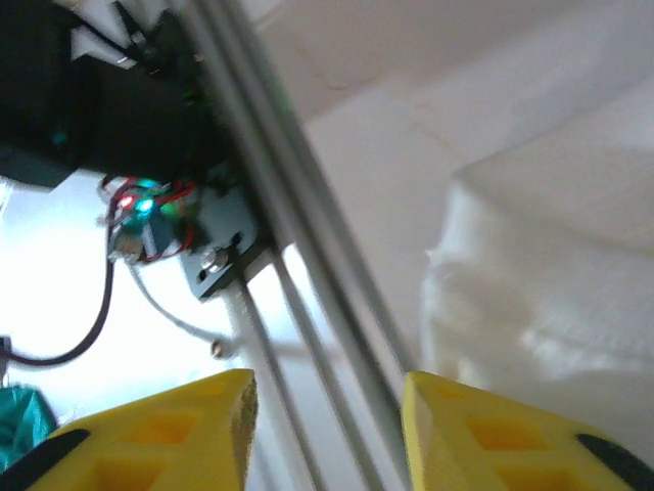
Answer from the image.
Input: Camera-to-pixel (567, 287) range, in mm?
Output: 118 mm.
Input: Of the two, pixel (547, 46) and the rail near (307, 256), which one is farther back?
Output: The rail near (307, 256).
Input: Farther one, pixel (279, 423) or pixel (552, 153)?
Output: Pixel (279, 423).
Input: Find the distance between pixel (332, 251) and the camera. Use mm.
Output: 179 mm.
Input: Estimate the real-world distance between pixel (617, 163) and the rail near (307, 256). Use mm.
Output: 122 mm.
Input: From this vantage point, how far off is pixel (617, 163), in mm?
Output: 112 mm.
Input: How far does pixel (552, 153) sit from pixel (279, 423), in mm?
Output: 163 mm.
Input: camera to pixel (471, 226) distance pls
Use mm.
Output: 138 mm.
